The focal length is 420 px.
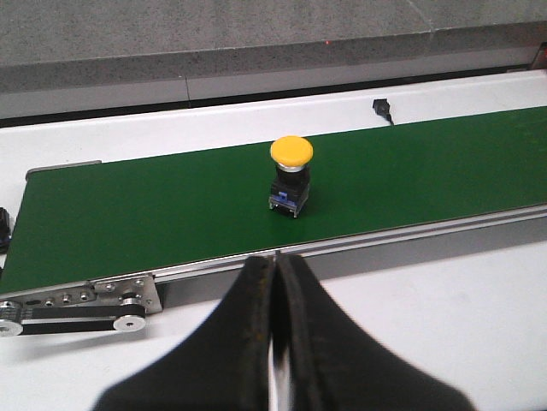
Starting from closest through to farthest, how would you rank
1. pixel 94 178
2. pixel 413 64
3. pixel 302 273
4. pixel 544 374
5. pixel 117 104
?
pixel 302 273, pixel 544 374, pixel 94 178, pixel 117 104, pixel 413 64

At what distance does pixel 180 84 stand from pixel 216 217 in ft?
0.935

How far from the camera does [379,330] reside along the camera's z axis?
408 millimetres

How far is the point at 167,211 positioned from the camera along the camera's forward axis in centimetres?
41.7

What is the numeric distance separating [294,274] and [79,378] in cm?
35.4

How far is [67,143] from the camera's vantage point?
584 mm

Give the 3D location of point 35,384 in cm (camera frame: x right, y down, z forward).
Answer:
(-20.9, 17.3, 36.9)

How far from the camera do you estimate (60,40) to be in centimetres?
58.7

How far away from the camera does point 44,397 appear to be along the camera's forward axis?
36.2cm

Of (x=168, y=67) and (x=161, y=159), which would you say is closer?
(x=161, y=159)

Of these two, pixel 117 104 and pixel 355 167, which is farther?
pixel 117 104

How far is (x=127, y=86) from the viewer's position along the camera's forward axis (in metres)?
0.604

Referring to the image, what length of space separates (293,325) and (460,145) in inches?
18.13

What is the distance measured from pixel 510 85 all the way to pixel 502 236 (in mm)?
331

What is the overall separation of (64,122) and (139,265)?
34.5cm

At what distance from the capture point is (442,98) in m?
0.668

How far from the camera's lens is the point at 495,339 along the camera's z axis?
1.321 feet

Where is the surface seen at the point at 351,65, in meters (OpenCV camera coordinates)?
(0.119, -0.186, 0.647)

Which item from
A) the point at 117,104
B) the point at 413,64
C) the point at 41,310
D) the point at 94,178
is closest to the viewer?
the point at 41,310

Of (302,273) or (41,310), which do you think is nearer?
(302,273)

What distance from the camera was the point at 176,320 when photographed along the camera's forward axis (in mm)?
412

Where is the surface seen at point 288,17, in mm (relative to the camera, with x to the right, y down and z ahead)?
(22, -259, 647)

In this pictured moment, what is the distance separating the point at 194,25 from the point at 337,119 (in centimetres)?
25.4
